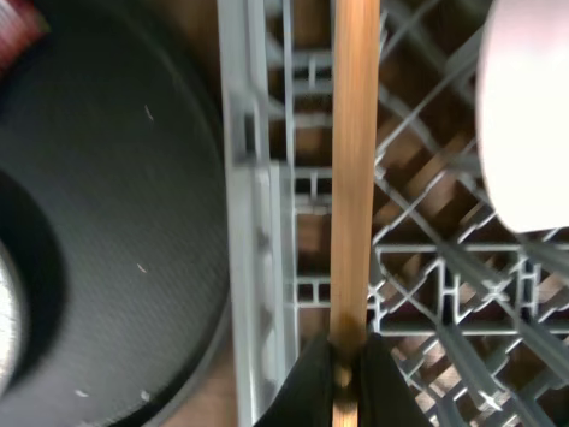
Say whether the round black tray at pixel (92, 173) is left of the gripper.
Answer: Yes.
How far in front of the end effector tip, along its axis, is the round black tray at pixel (92, 173)? Answer in a sentence.
Answer: I'd say 173 mm.
